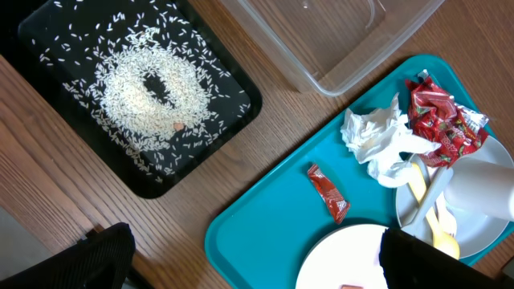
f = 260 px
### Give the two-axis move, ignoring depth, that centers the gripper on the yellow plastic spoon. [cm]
26.2 centimeters right, 20.8 centimeters down.

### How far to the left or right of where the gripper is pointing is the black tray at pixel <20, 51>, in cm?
27.6 centimeters left.

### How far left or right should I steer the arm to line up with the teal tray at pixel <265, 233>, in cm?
1.1 centimeters right.

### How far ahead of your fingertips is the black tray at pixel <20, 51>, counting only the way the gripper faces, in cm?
24.7 centimeters.

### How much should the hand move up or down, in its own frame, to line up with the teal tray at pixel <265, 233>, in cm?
19.4 centimeters down.

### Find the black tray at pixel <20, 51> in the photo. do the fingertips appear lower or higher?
Lower.

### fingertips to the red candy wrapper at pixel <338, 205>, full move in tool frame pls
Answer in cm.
10.8 centimeters right, 15.3 centimeters down, 20.7 centimeters forward.

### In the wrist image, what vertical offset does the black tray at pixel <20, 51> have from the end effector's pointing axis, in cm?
3.7 centimeters up.

